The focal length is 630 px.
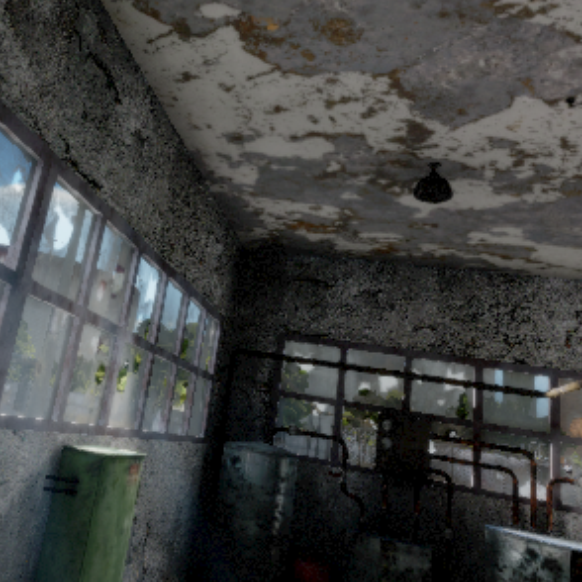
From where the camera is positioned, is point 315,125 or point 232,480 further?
point 232,480

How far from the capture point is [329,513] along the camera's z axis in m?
13.3

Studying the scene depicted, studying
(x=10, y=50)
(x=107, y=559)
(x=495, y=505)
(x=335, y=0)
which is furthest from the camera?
(x=495, y=505)

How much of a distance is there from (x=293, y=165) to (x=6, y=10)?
18.8 ft

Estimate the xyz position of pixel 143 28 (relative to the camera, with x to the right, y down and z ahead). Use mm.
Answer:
(-1623, -2897, 6485)

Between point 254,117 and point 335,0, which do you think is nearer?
point 335,0

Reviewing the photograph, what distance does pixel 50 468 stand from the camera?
6.28 m

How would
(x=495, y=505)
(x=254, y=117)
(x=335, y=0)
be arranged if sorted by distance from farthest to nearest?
(x=495, y=505)
(x=254, y=117)
(x=335, y=0)

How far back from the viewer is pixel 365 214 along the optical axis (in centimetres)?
1158

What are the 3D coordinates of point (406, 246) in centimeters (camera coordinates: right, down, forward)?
(215, -98, 1310)

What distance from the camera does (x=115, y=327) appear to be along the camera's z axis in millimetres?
7629

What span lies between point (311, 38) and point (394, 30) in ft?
2.72

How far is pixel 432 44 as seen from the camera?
6.47 meters

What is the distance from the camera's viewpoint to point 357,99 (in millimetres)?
7664

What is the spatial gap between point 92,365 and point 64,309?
46939 mm

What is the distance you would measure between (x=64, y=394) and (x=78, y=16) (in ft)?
12.6

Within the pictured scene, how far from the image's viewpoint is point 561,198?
10.0 m

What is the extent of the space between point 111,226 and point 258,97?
2.46 m

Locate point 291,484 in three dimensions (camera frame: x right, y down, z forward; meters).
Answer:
(-0.12, 3.48, 12.57)

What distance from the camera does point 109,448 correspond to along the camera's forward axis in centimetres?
741

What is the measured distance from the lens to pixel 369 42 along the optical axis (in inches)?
256

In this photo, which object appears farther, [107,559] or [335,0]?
[107,559]

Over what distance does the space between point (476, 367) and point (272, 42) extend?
902 cm
